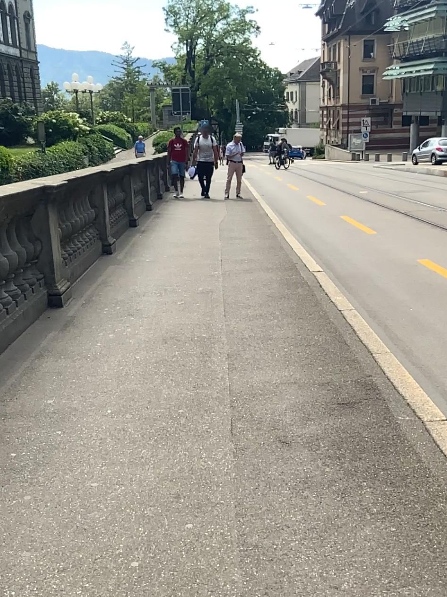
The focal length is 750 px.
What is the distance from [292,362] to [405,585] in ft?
8.01

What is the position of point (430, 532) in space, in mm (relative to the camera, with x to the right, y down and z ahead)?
(778, 881, 2784)

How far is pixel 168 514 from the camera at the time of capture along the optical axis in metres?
2.93

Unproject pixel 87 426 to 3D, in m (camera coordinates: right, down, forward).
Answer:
(-0.68, 0.64, 3.81)

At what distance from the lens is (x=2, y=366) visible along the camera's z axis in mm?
4514

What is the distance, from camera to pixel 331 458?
345 cm

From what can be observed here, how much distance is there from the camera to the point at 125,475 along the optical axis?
129 inches

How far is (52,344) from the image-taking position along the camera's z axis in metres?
4.96

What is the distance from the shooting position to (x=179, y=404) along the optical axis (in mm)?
4105

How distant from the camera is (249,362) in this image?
480 centimetres

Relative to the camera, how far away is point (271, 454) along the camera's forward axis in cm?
349

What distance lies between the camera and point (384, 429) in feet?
12.4

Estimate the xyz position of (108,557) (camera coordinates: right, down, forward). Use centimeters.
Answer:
(-40, 90, 263)
